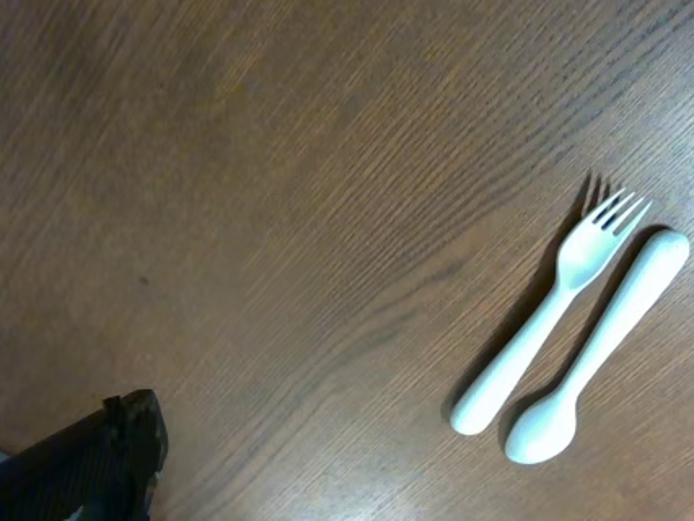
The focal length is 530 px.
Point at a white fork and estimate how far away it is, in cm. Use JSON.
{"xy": [588, 249], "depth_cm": 25.5}
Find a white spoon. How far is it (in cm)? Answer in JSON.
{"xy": [544, 425], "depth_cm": 29.1}
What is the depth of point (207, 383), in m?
0.290
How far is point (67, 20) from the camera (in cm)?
22.4
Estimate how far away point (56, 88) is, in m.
0.234
